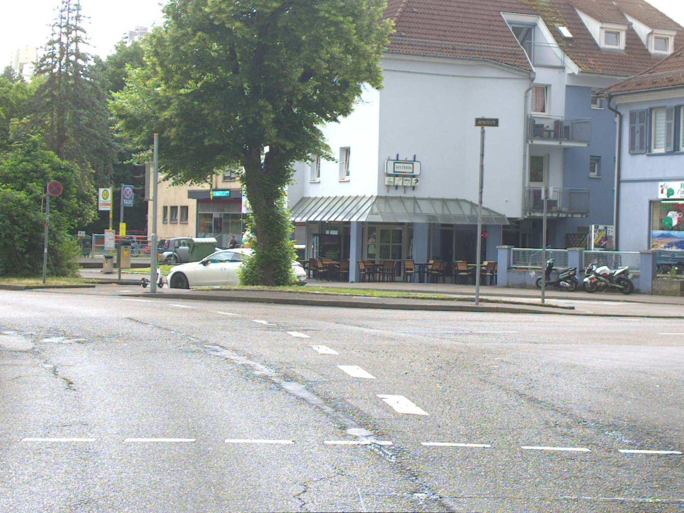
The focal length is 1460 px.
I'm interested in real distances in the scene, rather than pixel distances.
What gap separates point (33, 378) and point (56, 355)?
2.78 meters

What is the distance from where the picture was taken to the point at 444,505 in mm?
8205

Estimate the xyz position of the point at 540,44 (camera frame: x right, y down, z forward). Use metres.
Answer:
(8.10, -8.57, 59.58)

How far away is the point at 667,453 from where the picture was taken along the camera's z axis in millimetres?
10741

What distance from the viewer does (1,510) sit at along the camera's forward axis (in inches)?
312

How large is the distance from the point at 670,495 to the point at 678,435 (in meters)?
2.80

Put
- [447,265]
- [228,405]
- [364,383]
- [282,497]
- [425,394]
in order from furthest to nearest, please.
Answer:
1. [447,265]
2. [364,383]
3. [425,394]
4. [228,405]
5. [282,497]

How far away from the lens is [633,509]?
8256 millimetres

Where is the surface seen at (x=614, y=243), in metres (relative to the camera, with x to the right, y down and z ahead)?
(9.96, -0.48, 53.36)

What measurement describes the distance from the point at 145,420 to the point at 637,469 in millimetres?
3973

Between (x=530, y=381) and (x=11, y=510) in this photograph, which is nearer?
(x=11, y=510)

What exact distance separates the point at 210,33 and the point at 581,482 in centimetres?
2794

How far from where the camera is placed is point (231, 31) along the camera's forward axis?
36.5 m

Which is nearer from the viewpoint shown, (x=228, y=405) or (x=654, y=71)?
(x=228, y=405)

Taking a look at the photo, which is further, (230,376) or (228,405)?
(230,376)

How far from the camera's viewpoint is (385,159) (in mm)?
56826

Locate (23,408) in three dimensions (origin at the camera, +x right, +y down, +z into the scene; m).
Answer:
(-2.66, 1.26, 12.26)

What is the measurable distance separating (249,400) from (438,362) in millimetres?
5084

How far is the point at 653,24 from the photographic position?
6359 centimetres

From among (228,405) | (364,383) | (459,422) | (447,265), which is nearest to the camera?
(459,422)

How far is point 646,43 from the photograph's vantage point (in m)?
63.0

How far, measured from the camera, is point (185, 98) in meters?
38.6

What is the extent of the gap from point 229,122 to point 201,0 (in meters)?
4.68
